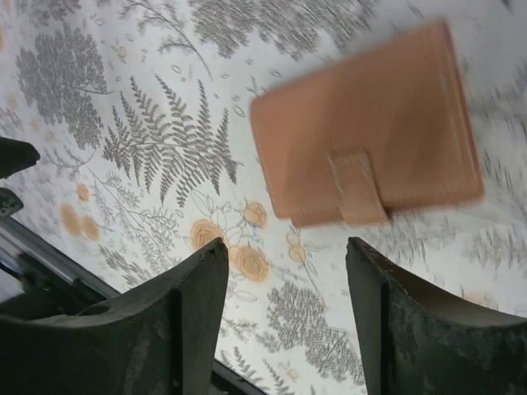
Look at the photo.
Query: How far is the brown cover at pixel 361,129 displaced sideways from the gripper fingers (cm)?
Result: right 3.4
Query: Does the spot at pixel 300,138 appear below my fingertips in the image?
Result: no
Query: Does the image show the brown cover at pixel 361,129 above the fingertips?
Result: yes
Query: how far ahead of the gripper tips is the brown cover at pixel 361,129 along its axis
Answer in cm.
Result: 4.7
